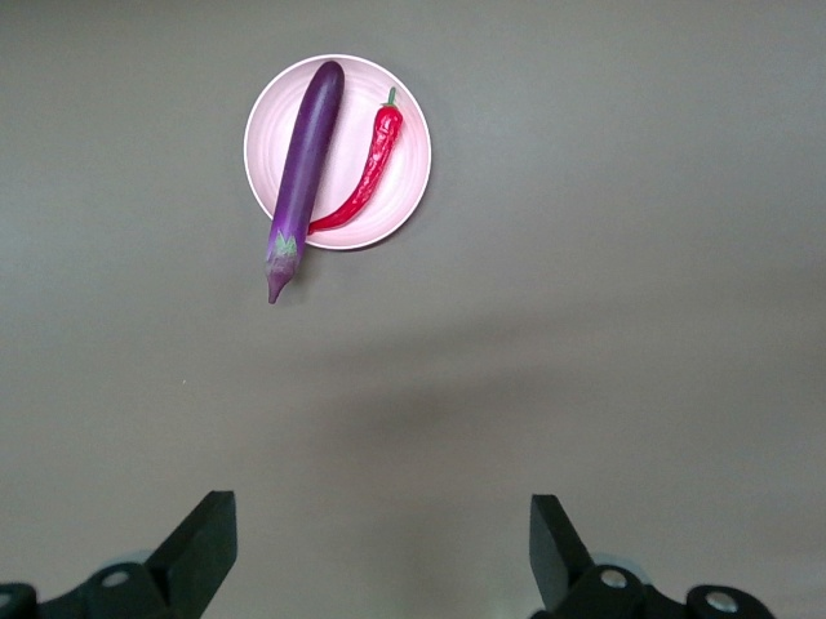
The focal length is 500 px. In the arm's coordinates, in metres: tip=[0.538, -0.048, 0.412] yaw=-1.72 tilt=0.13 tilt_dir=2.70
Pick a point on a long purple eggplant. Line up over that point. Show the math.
Long purple eggplant: pixel (319, 106)
Going straight down, the gripper lands at: (420, 294)
Error right in the picture ≈ -0.095 m
Error up in the picture ≈ 0.198 m
Picture right, in the arm's axes = (cos(yaw), sin(yaw)) = (cos(-1.72), sin(-1.72)) = (-0.149, -0.989)
Picture up, in the arm's axes = (-sin(yaw), cos(yaw)) = (0.989, -0.149)
Move = error right × picture right + error up × picture up = -0.095 × (-0.149, -0.989) + 0.198 × (0.989, -0.149) = (0.210, 0.064) m
Goal = tip + move = (0.538, -0.048) + (0.210, 0.064) = (0.748, 0.016) m
Length of the move = √(0.210² + 0.064²) = 0.220 m
Already lined up (within 0.02 m)? 0.220 ≥ 0.02, so no
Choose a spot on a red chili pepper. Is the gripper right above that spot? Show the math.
Red chili pepper: pixel (389, 116)
Going straight down, the gripper lands at: (420, 294)
Error right in the picture ≈ -0.029 m
Error up in the picture ≈ 0.190 m
Picture right, in the arm's axes = (cos(yaw), sin(yaw)) = (cos(-1.72), sin(-1.72)) = (-0.149, -0.989)
Picture up, in the arm's axes = (-sin(yaw), cos(yaw)) = (0.989, -0.149)
Move = error right × picture right + error up × picture up = -0.029 × (-0.149, -0.989) + 0.190 × (0.989, -0.149) = (0.192, 0.000) m
Goal = tip + move = (0.538, -0.048) + (0.192, 0.000) = (0.730, -0.048) m
Length of the move = √(0.192² + 0.000²) = 0.192 m
Lined up (within 0.02 m)? 0.192 ≥ 0.02, so no
